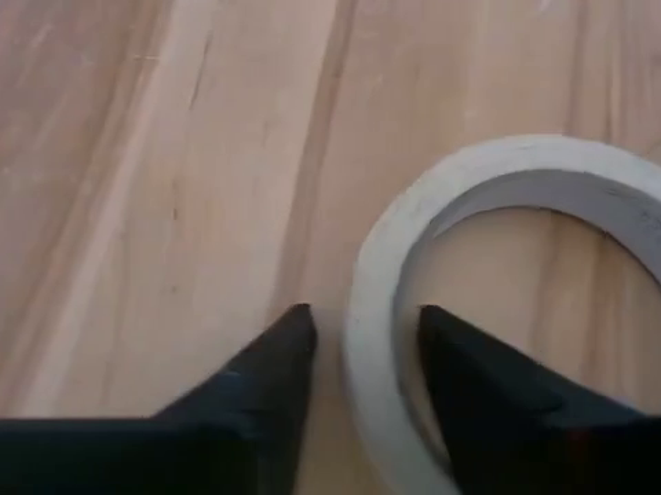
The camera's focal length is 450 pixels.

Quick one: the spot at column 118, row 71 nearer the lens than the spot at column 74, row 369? No.
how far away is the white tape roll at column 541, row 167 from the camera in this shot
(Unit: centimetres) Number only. 10
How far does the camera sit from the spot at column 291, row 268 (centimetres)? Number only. 10
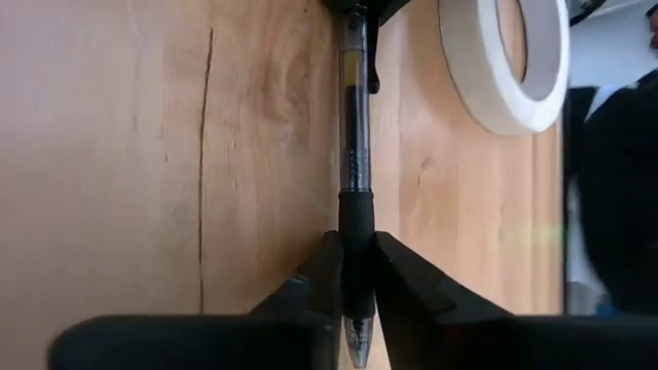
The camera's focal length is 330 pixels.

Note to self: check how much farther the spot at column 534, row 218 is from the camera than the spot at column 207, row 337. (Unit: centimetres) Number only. 18
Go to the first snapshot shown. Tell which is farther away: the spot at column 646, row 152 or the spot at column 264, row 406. spot at column 646, row 152
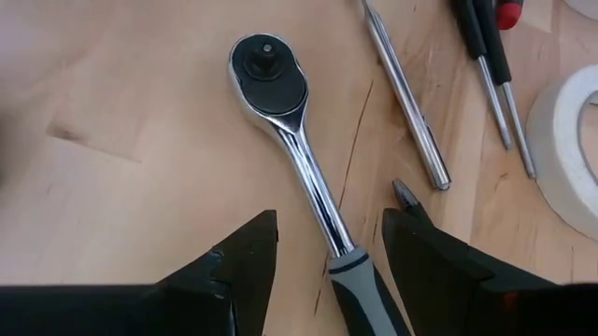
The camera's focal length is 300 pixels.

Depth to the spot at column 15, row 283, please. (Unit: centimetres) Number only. 12
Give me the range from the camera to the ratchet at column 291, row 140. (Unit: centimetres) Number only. 15
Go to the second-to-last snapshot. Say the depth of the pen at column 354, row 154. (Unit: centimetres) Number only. 10
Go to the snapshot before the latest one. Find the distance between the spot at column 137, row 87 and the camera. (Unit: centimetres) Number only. 8
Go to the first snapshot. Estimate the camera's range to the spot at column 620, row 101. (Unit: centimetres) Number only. 12
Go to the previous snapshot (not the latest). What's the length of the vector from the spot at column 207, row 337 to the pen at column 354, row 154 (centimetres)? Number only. 7
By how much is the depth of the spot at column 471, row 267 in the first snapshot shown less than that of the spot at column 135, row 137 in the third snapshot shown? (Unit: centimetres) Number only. 4
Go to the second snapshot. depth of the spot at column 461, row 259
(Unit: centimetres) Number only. 17
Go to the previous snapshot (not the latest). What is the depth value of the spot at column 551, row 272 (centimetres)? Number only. 24
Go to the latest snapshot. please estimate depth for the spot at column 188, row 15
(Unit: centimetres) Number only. 16
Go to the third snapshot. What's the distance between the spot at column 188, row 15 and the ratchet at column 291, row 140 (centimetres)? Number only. 9
